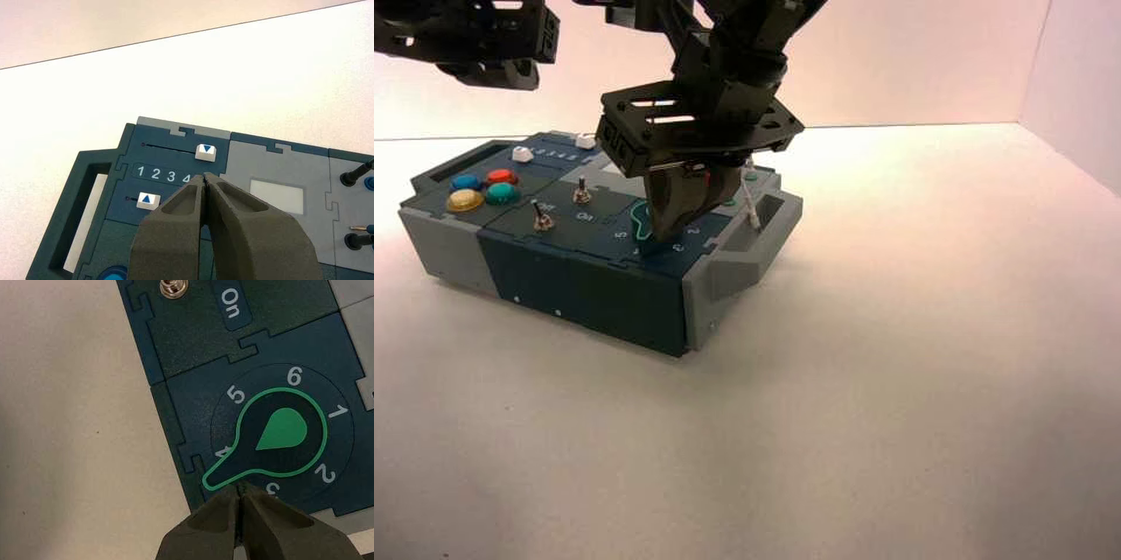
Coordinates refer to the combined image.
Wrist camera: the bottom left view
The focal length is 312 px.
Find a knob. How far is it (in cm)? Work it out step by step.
Position in the image: (280, 439)
Opposite edges: (236, 430), (306, 470)
Size in pixels = sqrt((306 - 236)^2 + (470 - 430)^2) = 81 px
True size ≈ 3.7 cm
Depth = focal length * true size / size in pixels = 312 * 3.7 / 81 = 14.3 cm
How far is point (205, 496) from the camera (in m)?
0.168
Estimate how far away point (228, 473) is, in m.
0.166
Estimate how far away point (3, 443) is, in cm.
30.1
